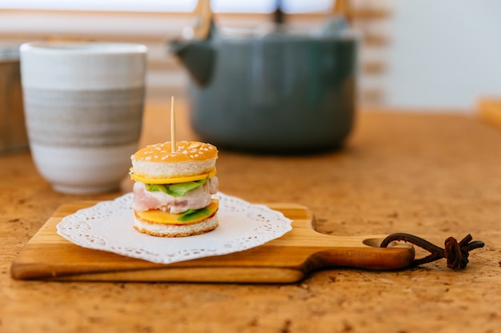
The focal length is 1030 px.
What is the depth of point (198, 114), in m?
0.835
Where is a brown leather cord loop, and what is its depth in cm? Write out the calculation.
Position in the image: (438, 252)
Edges: (382, 242), (482, 247)
Span in the image = √((482 - 382)² + (247 - 242)²) = 100 px
Real span ≈ 5.2 cm
Distance = focal length · real span / span in the image = 1030 · 5.2 / 100 = 53.6 cm
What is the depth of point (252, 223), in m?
0.569
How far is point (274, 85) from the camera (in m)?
0.798
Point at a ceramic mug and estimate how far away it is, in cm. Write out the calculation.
Position in the image: (82, 110)
Edges: (81, 43), (84, 193)
Span in the image = √((84 - 81)² + (193 - 43)²) = 150 px
Real span ≈ 9.7 cm
Distance = focal length · real span / span in the image = 1030 · 9.7 / 150 = 66.6 cm
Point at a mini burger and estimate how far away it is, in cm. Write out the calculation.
Position in the image: (175, 189)
Edges: (169, 236), (181, 141)
Span in the image = √((181 - 169)² + (236 - 141)²) = 96 px
Real span ≈ 5.1 cm
Distance = focal length · real span / span in the image = 1030 · 5.1 / 96 = 54.7 cm
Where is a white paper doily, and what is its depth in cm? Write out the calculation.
Position in the image: (174, 250)
Edges: (58, 232), (290, 229)
Span in the image = √((290 - 58)² + (232 - 229)²) = 232 px
Real span ≈ 12.4 cm
Distance = focal length · real span / span in the image = 1030 · 12.4 / 232 = 55.1 cm
